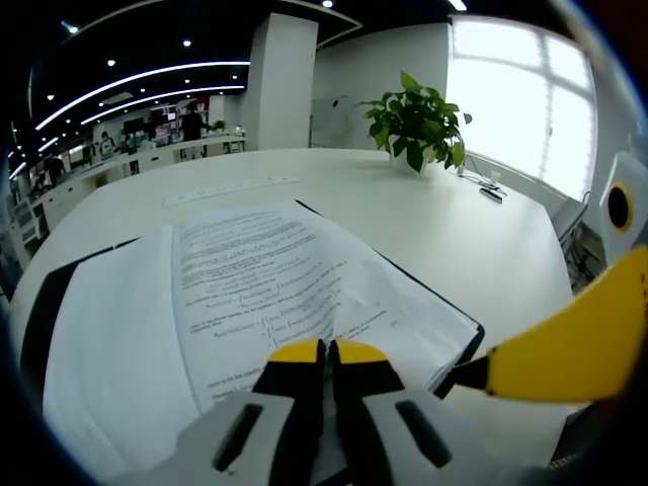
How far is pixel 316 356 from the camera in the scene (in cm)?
8.4

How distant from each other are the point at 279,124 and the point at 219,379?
284.1 centimetres

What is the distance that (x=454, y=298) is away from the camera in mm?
170

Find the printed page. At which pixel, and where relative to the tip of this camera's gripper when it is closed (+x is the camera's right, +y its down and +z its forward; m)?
[264,272], offset (-0.053, -0.034, 0.050)

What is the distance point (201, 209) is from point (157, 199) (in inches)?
6.33

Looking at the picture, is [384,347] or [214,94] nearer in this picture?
[384,347]

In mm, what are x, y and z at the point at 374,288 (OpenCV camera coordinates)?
(37, 35, 160)

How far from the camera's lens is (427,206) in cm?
39.2

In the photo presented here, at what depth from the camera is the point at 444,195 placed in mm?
484

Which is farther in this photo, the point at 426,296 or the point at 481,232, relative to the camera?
the point at 481,232

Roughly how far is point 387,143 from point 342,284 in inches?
23.57

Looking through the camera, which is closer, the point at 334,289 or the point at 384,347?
the point at 384,347

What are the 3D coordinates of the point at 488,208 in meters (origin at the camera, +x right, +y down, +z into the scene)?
(0.457, -0.097, 0.468)

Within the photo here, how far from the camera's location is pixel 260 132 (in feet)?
7.522

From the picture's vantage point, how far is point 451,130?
54.5 cm

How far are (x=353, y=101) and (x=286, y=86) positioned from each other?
3.300 ft

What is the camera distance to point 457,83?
1456mm

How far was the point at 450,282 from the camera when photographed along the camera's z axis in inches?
7.44
